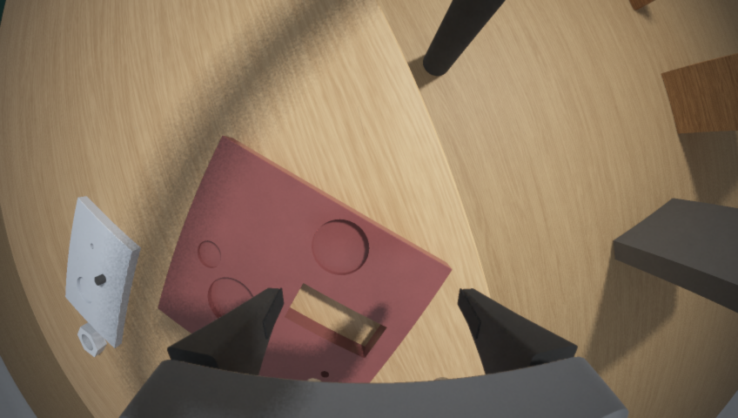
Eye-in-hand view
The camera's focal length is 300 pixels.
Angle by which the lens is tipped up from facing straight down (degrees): 7
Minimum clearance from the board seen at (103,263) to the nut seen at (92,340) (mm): 10
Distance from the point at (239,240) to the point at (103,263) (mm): 184
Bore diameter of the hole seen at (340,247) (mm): 43
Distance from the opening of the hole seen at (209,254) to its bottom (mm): 4
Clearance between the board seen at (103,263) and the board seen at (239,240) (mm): 50
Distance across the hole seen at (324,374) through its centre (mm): 8
